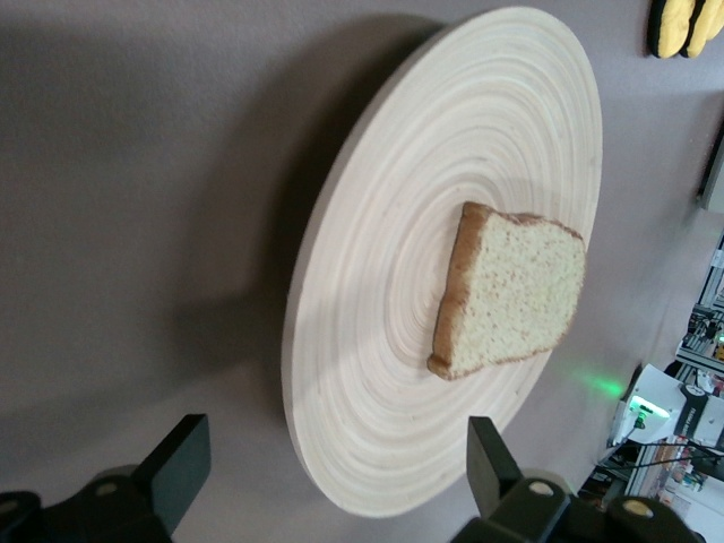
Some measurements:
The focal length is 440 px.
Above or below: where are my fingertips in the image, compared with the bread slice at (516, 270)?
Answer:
Below
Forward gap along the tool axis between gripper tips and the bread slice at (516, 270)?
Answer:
14.6 centimetres
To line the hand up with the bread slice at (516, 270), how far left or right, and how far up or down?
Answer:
Right by 11.5 centimetres, then up by 5.3 centimetres
